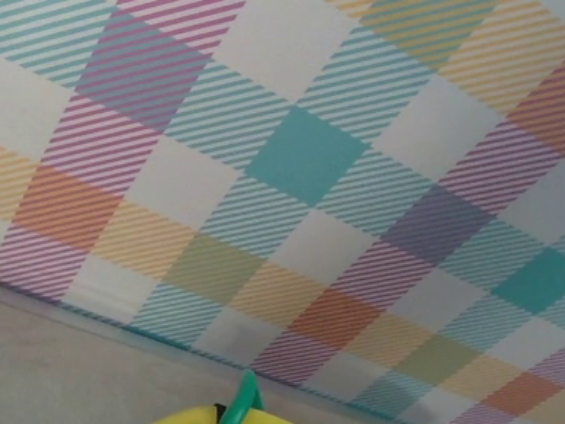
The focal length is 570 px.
Which one is closer up, point (x=82, y=154) or point (x=257, y=371)? Answer: Going with point (x=82, y=154).
How much further from the lens than point (x=295, y=186) is point (x=291, y=410), in inches? Answer: 6.5 inches farther.
depth of point (x=496, y=144)
I need it in inches. Answer: About 22.5 inches from the camera.
Now find how far point (x=82, y=154) is from point (x=295, y=186). I need it in inches. Answer: Somewhere around 8.3 inches.
Which is more close to camera, point (x=328, y=341) or point (x=31, y=247)? Answer: Point (x=31, y=247) is nearer.
Straight-line distance, point (x=328, y=341) to point (x=257, y=371), in inches? Answer: I get 4.2 inches.
